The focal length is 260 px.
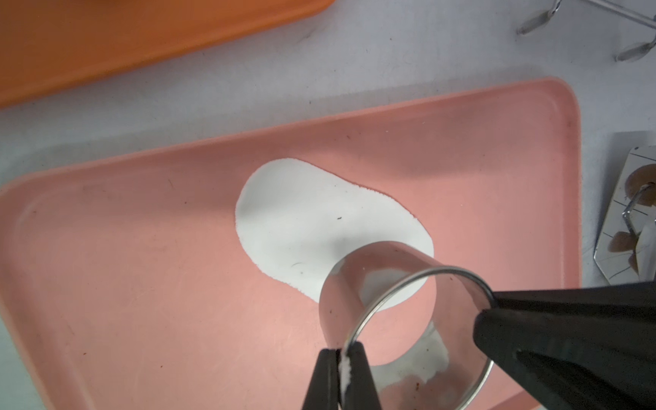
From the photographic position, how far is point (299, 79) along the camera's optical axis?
15.5 cm

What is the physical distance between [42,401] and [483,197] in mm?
309

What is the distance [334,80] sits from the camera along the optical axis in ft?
0.527

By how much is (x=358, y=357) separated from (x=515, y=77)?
22.4 cm

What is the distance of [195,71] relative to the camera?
0.139 metres

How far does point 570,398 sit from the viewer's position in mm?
79

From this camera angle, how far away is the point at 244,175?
0.152m

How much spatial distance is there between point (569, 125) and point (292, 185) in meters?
0.226

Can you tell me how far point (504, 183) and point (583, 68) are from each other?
0.112m

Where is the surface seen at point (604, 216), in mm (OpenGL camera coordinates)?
(262, -11, -246)

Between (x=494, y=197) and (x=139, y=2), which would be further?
(x=494, y=197)

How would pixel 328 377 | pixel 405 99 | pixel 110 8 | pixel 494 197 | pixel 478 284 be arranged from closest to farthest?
pixel 328 377
pixel 478 284
pixel 110 8
pixel 405 99
pixel 494 197

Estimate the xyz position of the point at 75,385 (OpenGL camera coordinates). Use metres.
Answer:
(-0.142, -0.095, -0.139)

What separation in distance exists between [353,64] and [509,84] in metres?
0.119

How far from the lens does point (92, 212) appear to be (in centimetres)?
13.2

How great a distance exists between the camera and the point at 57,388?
0.446 feet

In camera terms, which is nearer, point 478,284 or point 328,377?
point 328,377

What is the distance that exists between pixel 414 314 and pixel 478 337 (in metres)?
0.106

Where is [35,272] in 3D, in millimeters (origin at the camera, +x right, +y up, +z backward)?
(-150, -32, -128)

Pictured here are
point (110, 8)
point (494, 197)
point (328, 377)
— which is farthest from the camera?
point (494, 197)

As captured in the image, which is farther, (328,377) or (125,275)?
(125,275)

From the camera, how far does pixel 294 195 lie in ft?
0.529

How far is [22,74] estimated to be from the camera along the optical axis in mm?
117
